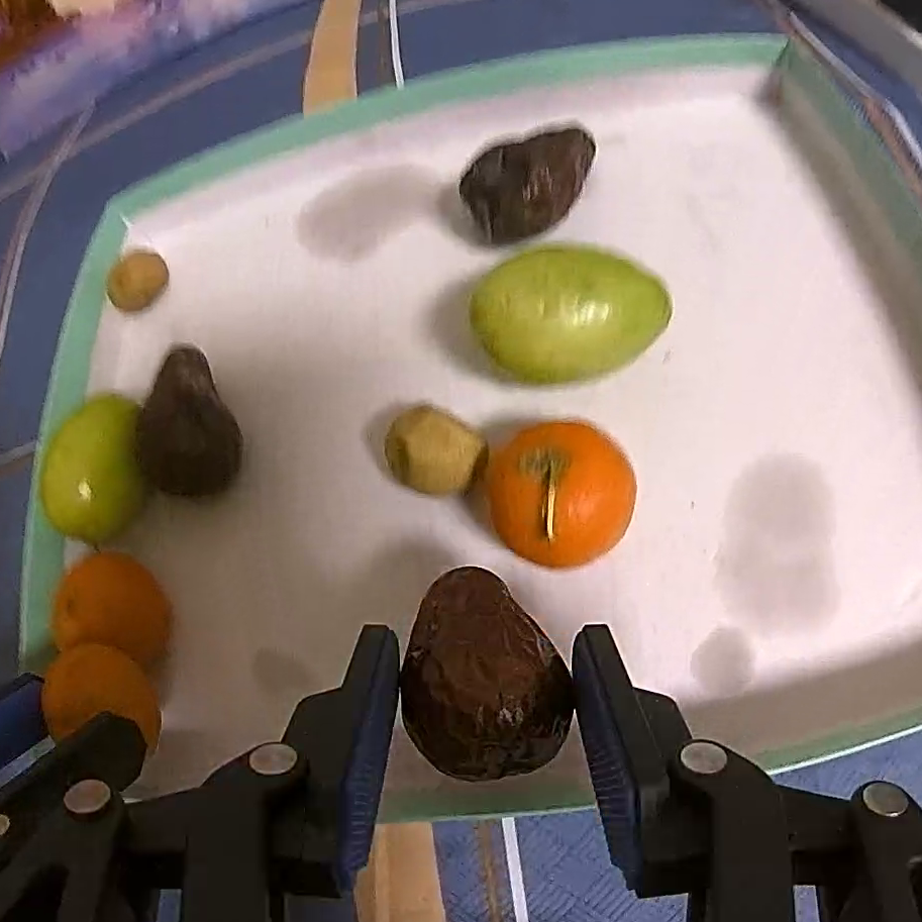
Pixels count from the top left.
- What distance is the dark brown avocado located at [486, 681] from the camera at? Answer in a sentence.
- The camera sees the dark brown avocado located at [486, 681] at a depth of 10.8 cm.
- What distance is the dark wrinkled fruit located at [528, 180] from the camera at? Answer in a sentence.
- The camera sees the dark wrinkled fruit located at [528, 180] at a depth of 16.4 cm.
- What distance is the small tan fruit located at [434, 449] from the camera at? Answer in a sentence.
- The camera sees the small tan fruit located at [434, 449] at a depth of 15.1 cm.
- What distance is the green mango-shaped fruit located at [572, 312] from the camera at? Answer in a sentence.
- The camera sees the green mango-shaped fruit located at [572, 312] at a depth of 14.4 cm.
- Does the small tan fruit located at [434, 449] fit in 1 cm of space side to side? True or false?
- False.
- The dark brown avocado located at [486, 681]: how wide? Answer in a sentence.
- In reality, the dark brown avocado located at [486, 681] is 3.4 cm wide.
